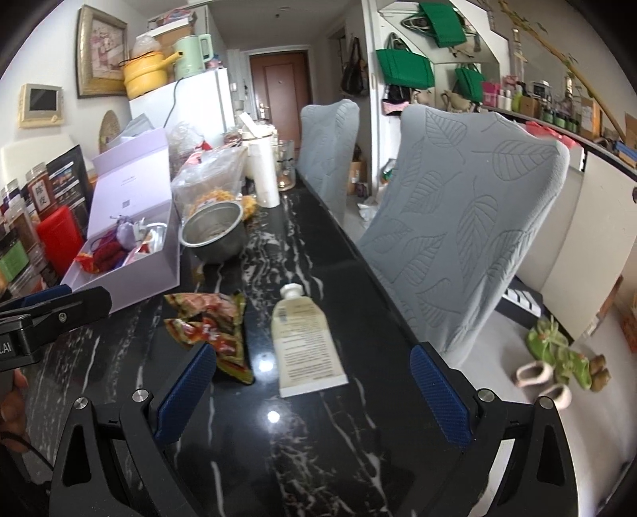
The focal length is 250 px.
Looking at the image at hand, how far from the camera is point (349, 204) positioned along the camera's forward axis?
84.26 inches

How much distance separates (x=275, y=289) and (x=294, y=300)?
2.46 inches

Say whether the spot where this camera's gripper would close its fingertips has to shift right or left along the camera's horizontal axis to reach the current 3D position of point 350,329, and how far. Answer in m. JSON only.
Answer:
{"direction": "right", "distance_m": 0.034}

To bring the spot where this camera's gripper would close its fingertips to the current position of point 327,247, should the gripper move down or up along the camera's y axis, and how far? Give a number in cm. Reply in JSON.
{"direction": "up", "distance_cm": 6.9}

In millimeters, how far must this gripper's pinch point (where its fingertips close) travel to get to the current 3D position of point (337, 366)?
71

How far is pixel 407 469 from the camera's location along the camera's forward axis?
11.7cm

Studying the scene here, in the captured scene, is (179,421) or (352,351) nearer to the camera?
(179,421)

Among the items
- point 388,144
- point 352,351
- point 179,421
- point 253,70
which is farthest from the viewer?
point 253,70

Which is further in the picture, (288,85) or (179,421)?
(288,85)

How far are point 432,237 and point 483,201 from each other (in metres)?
0.13

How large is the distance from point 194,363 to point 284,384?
10.6 cm

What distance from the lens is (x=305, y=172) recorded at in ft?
2.75

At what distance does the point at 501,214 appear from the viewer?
0.30 m

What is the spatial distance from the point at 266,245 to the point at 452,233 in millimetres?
329

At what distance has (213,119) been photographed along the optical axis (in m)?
0.91

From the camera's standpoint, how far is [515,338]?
0.91 metres

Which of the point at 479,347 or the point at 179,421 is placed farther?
the point at 479,347

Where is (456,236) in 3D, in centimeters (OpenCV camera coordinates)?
(25.9, -6.4, 39.0)

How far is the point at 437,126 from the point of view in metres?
0.43

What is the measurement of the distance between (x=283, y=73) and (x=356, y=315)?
4.11m

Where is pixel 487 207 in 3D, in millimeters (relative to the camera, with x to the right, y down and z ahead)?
(291, -107, 325)

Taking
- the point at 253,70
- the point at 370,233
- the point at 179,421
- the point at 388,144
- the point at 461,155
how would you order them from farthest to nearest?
the point at 253,70 > the point at 388,144 > the point at 370,233 > the point at 461,155 > the point at 179,421

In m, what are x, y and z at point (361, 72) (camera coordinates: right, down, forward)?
(0.420, -1.746, 1.595)

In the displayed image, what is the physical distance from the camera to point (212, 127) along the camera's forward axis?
932 mm

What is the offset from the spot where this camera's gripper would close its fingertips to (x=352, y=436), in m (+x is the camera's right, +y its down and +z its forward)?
(0.027, 0.080, 0.015)

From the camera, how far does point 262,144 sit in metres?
0.39

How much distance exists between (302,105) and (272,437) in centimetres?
415.9
